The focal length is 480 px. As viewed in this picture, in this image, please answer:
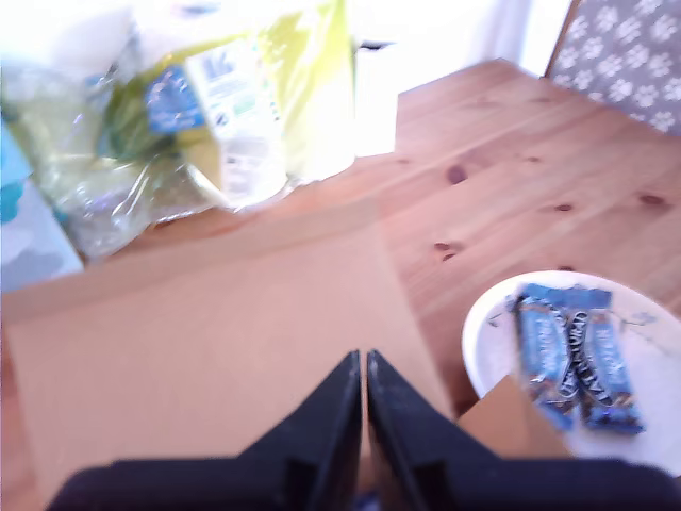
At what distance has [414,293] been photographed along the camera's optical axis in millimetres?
487

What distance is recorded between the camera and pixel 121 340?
0.278 meters

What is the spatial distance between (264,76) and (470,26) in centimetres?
47.1

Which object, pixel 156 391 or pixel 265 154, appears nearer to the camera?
pixel 156 391

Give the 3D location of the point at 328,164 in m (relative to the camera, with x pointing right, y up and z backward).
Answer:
(-0.025, 0.125, -0.622)

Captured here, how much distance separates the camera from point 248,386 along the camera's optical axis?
28.6cm

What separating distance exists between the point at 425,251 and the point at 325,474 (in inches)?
18.14

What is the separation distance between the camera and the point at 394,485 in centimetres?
9.0

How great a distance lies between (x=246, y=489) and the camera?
0.054m

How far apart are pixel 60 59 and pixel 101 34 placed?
1.86 inches

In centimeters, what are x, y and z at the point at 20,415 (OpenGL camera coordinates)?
(-27.0, -12.7, -39.7)

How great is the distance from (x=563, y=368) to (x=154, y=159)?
17.69 inches

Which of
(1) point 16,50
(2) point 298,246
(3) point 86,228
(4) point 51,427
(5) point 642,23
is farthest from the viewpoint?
(5) point 642,23

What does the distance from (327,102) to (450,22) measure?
33.6 cm

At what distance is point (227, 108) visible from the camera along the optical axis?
0.473 metres

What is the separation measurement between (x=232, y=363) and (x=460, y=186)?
0.417 m

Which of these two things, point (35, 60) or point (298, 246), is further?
point (35, 60)

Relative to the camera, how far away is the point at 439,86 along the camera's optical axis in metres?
0.807

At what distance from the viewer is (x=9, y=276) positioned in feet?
1.470

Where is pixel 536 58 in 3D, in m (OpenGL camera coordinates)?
(0.342, 0.368, -0.876)

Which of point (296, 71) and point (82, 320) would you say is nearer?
point (82, 320)

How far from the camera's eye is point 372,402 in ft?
0.352

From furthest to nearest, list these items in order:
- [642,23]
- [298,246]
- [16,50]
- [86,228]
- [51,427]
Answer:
[642,23] → [86,228] → [16,50] → [298,246] → [51,427]
